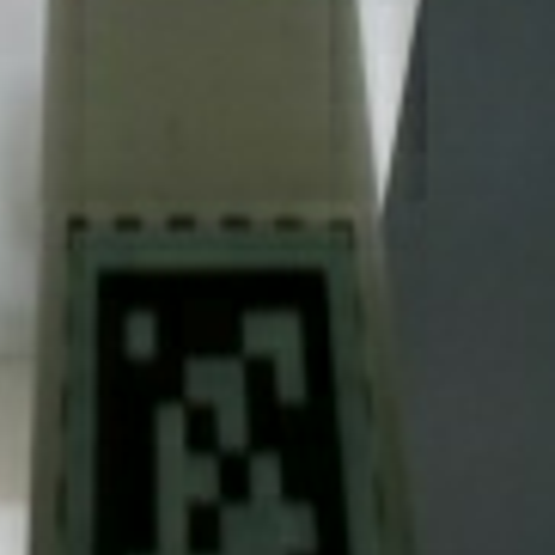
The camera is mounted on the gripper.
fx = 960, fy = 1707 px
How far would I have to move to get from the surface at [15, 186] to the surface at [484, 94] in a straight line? 0.105 m
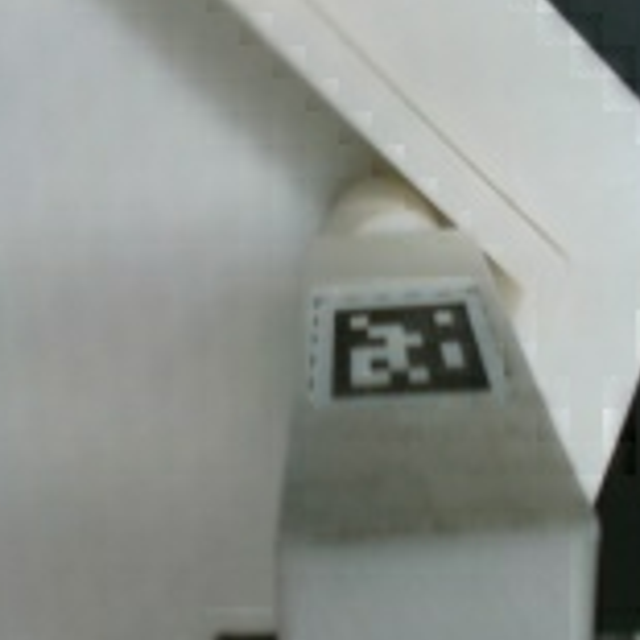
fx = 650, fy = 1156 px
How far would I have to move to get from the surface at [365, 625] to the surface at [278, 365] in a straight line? 0.093 m
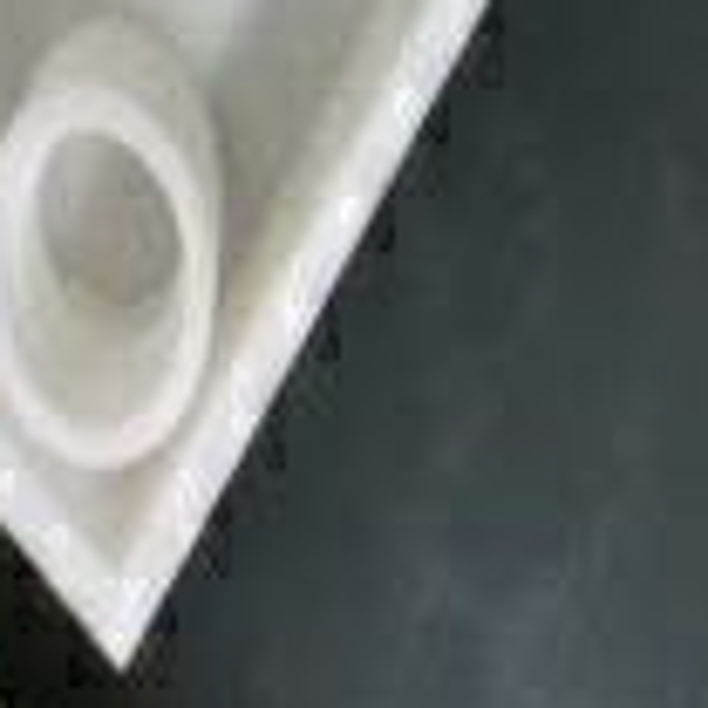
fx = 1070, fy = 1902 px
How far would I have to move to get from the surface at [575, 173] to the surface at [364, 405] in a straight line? 0.045 m
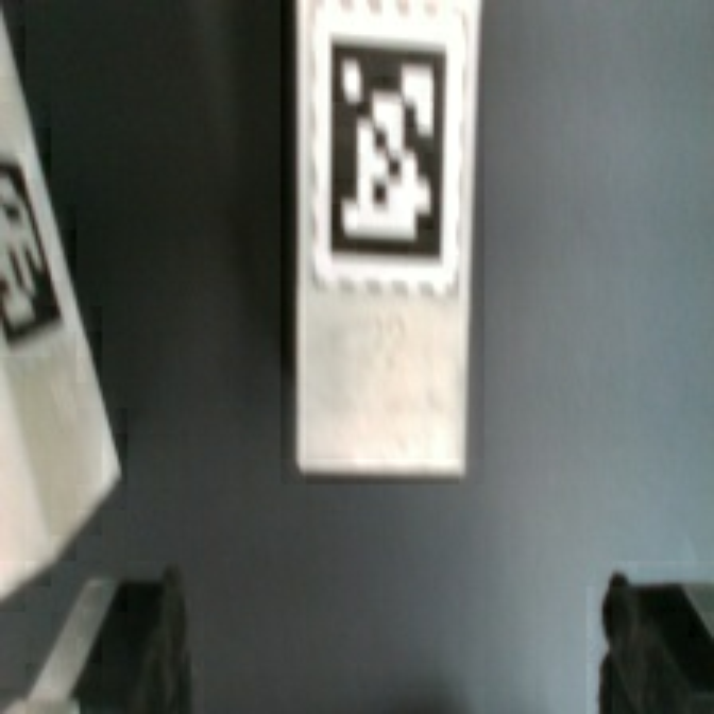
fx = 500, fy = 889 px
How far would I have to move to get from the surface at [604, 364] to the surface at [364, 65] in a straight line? 0.077 m
